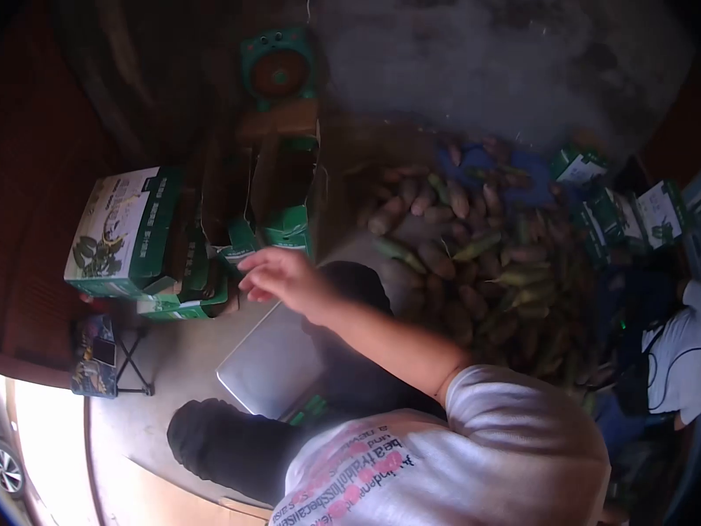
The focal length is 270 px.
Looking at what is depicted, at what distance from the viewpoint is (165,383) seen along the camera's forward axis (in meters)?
0.704

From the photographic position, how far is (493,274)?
853 mm

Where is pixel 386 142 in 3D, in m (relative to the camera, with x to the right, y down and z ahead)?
(0.171, -0.576, 1.191)

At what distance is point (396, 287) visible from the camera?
833 mm

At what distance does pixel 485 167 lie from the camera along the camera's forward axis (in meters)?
1.168

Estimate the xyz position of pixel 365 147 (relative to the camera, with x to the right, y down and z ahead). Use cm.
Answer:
(6.8, -53.0, 116.5)

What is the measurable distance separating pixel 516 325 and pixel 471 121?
3.731 ft

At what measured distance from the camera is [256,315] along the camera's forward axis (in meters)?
0.865

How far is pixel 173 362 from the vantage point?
752 mm

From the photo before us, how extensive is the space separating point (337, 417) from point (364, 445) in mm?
505

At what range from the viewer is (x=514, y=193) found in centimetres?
112.6

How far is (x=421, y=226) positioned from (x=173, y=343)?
1.011m

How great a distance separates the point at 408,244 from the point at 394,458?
2.612ft

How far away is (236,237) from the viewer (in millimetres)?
667

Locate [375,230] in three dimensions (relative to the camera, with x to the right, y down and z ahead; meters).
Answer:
(0.088, -0.116, 0.950)

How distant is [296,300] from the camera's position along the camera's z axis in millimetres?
299
